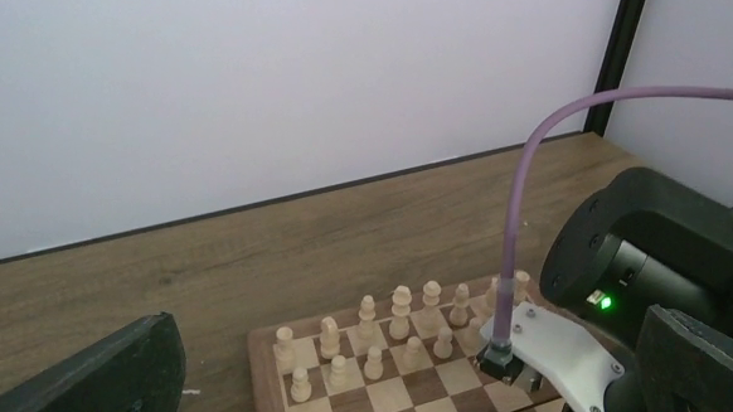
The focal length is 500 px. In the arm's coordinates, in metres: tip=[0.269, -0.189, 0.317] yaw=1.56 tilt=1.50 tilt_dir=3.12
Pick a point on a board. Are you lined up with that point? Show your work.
Board: at (441, 410)
Going straight down, the gripper lands: below the image
Offset right in the image ~ 0.048 m
Offset up in the image ~ 0.177 m
Image right, in the arm's axes = (cos(yaw), sin(yaw)) = (cos(1.56), sin(1.56)) = (0.011, 1.000)
Image up, in the arm's axes = (-sin(yaw), cos(yaw)) = (-1.000, 0.011)
Move = offset right * image right + offset up * image up = 0.048 * (0.011, 1.000) + 0.177 * (-1.000, 0.011) = (-0.176, 0.050) m
New position = tip + move = (0.269, -0.189) + (-0.176, 0.050) = (0.093, -0.139) m
Distance to move = sqrt((-0.176)**2 + 0.050**2) = 0.183 m
Lined up (within 0.02 m)? 0.183 >= 0.02, so no
